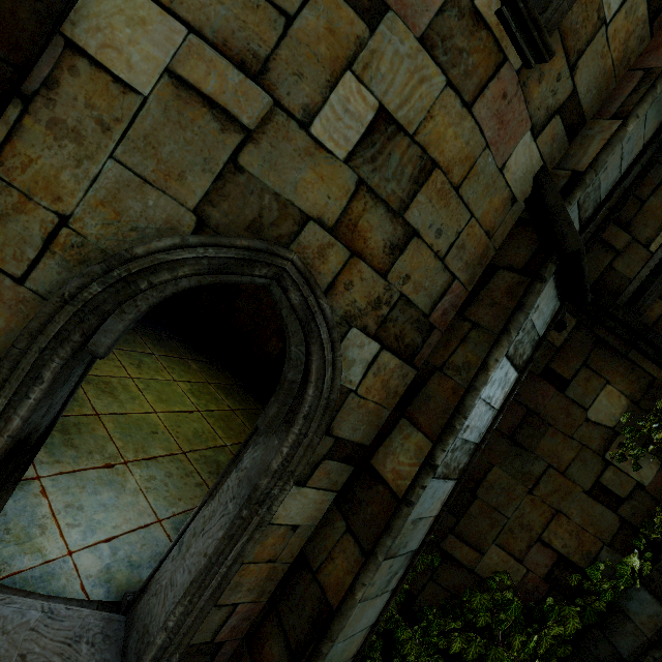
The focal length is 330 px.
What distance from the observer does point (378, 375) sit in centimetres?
285

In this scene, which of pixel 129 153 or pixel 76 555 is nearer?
pixel 129 153

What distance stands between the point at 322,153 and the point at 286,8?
790 mm

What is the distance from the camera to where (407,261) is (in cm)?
255

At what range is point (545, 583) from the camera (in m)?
4.39

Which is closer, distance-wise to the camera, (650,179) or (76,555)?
(76,555)

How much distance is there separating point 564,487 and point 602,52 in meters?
4.74

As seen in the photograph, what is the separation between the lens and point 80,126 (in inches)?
73.8

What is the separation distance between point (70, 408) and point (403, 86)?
252 inches

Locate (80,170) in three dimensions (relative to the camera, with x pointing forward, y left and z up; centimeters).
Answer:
(190, 144, 92)

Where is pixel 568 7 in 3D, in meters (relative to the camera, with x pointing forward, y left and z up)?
(2.34, -1.68, 2.28)

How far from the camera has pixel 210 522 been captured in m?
2.89

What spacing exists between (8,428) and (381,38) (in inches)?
129

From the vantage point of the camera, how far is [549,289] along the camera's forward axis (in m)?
2.82

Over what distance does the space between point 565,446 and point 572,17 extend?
4.49 m

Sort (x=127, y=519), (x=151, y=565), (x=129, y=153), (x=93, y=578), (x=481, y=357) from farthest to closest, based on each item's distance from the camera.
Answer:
(x=127, y=519) → (x=151, y=565) → (x=93, y=578) → (x=481, y=357) → (x=129, y=153)

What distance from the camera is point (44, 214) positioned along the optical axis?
1895mm

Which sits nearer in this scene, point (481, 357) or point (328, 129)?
point (328, 129)

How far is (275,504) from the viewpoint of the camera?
263cm

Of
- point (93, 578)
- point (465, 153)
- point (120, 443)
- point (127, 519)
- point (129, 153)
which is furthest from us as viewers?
point (120, 443)

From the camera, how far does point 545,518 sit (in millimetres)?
4383

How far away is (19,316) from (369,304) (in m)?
2.20

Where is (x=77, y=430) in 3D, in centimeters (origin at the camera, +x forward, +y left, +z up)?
(511, 392, -154)
